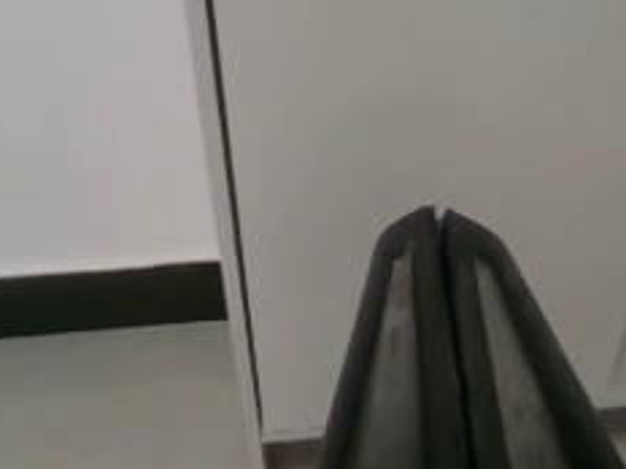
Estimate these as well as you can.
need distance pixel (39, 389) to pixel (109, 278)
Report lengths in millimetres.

136mm

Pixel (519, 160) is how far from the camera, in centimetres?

52.0cm

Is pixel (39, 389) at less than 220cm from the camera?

yes

